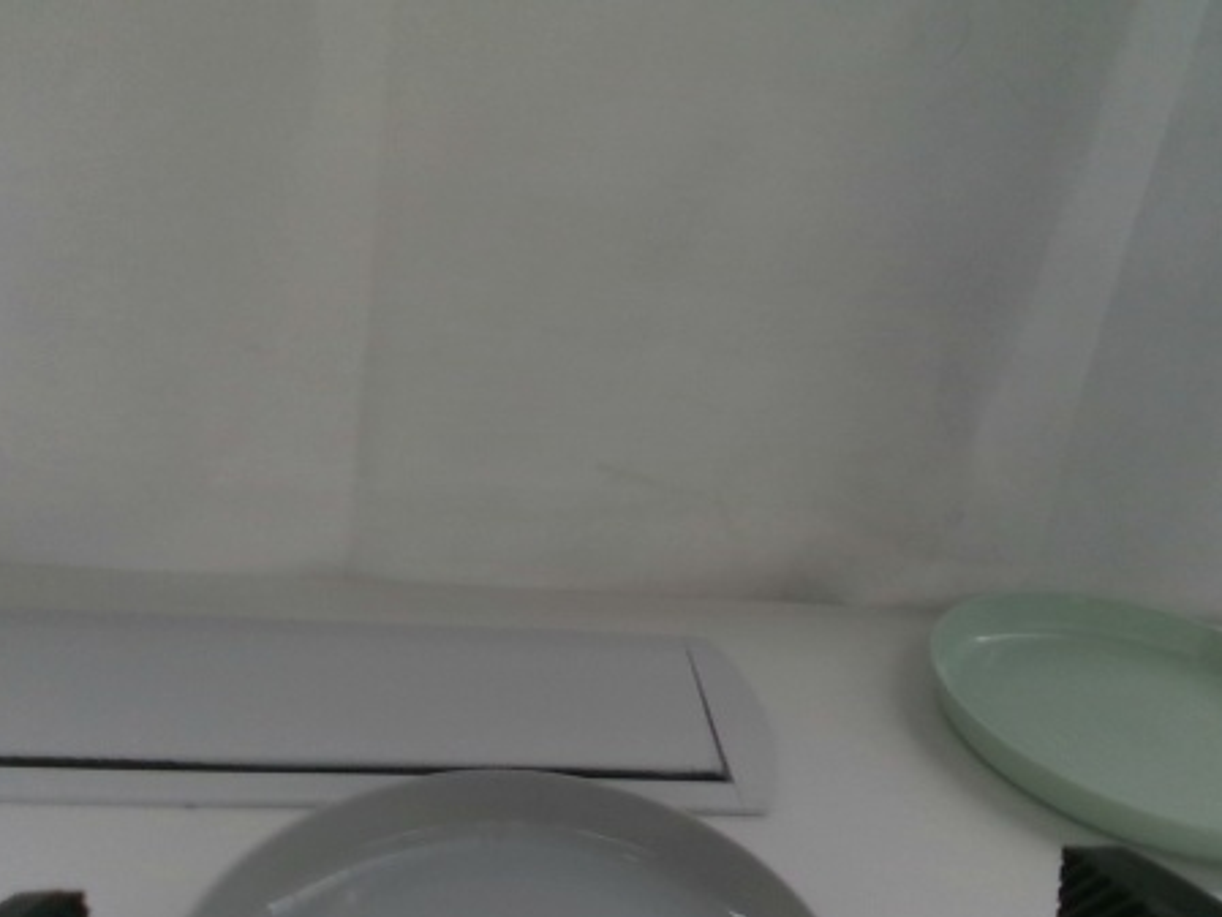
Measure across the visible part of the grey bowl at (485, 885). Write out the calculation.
True size ≈ 16.1 cm
Edge pixels: (224, 874), (774, 874)
Size in pixels = 774 - 224 = 550 px
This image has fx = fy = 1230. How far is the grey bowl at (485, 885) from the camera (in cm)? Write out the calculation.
Depth = focal length · true size / size in pixels = 1230 · 16.1 / 550 = 36.0 cm
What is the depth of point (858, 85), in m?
0.486
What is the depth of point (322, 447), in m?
0.525
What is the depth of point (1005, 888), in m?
0.408
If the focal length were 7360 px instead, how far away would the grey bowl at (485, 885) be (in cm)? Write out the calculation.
Depth = focal length · true size / size in pixels = 7360 · 16.1 / 550 = 215.4 cm
